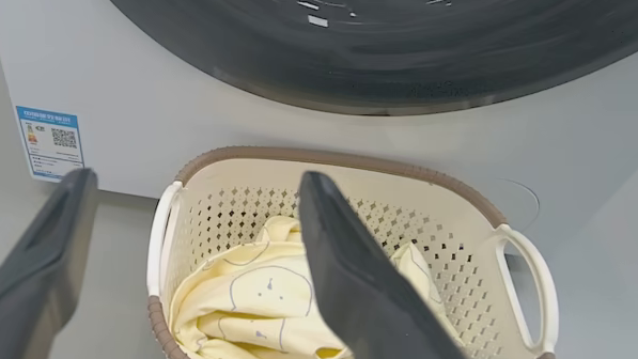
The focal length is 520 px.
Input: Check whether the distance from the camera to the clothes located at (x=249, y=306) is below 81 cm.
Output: Yep.
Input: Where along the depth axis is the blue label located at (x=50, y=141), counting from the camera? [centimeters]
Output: 50 cm.
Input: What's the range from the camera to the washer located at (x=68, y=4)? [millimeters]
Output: 389 mm.
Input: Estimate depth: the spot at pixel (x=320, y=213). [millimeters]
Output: 90 mm.
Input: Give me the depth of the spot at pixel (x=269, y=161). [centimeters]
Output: 50 cm.
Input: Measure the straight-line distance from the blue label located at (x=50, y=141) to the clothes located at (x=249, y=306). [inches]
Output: 11 in.
